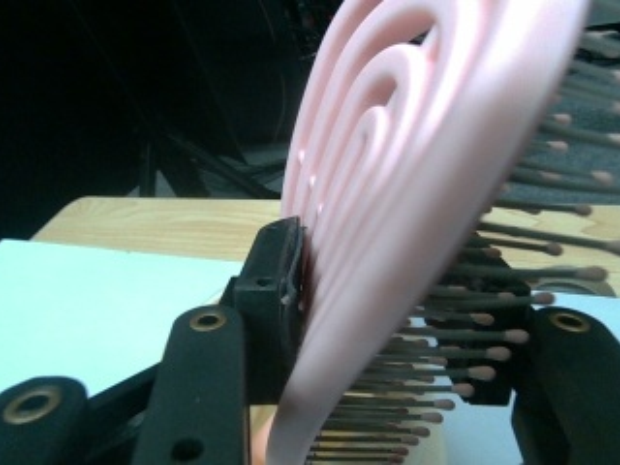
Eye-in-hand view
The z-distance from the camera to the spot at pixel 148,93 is 130.6 centimetres.
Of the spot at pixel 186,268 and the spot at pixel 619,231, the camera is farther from the spot at pixel 186,268.
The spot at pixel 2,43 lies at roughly 103.8 centimetres from the camera.
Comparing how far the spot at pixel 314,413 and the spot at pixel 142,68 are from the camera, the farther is the spot at pixel 142,68.
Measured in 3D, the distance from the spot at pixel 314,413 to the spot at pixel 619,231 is 29.3 centimetres.
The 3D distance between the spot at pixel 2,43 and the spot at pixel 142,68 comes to 34.2 centimetres.
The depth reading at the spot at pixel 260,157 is 149.9 centimetres.
